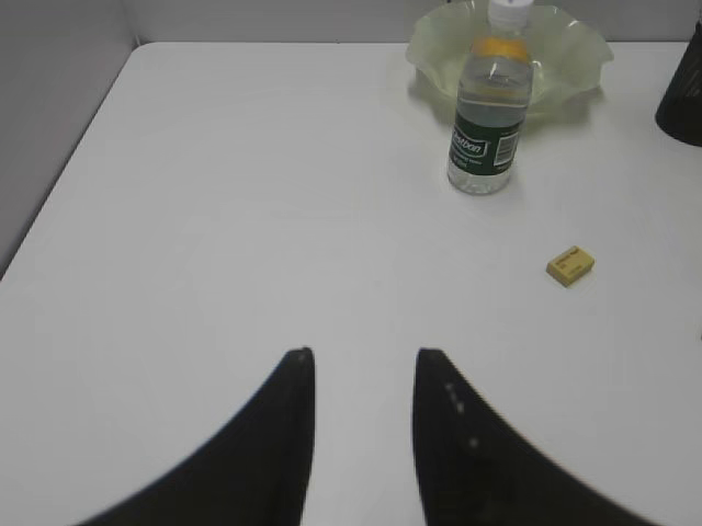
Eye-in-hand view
Q1. Should the robot move its gripper left or right to line up with the eraser?
A1. right

Q2. Which way should the gripper move sideways to line up with the bottle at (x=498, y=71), left or right?
A2. right

Q3. Does 16 cm of forward motion undershoot the bottle, in terms of where the gripper's fingertips end up? True or false?
A3. true

